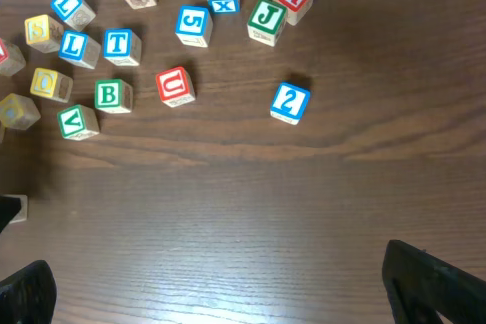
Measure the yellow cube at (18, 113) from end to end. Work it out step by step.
Real size ≈ 4.1 cm
Edge pixels: (7, 96), (28, 127)
Size in the image = sqrt((28 - 7)^2 + (127 - 96)^2) = 37 px
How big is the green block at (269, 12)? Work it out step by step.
Real size ≈ 2.9 cm
Edge pixels: (261, 30), (274, 3)
Size in the image = sqrt((274 - 261)^2 + (30 - 3)^2) = 30 px
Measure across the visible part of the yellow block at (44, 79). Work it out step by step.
Real size ≈ 3.1 cm
Edge pixels: (40, 96), (47, 69)
Size in the image = sqrt((47 - 40)^2 + (96 - 69)^2) = 28 px
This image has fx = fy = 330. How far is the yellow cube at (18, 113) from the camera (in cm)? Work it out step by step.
Distance = focal length * real size / size in the image = 330 * 4.1 / 37 = 36.6 cm
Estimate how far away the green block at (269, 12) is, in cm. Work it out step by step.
Distance = focal length * real size / size in the image = 330 * 2.9 / 30 = 31.9 cm
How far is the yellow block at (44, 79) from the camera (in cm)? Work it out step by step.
Distance = focal length * real size / size in the image = 330 * 3.1 / 28 = 36.5 cm
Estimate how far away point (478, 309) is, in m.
0.062
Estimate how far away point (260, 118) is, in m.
0.341
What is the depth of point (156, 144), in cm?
36.3
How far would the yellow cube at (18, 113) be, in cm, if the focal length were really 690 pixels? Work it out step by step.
Distance = focal length * real size / size in the image = 690 * 4.1 / 37 = 76.5 cm
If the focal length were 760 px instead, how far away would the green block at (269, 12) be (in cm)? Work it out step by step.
Distance = focal length * real size / size in the image = 760 * 2.9 / 30 = 73.5 cm
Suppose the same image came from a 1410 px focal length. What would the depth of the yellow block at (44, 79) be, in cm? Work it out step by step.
Distance = focal length * real size / size in the image = 1410 * 3.1 / 28 = 156.1 cm
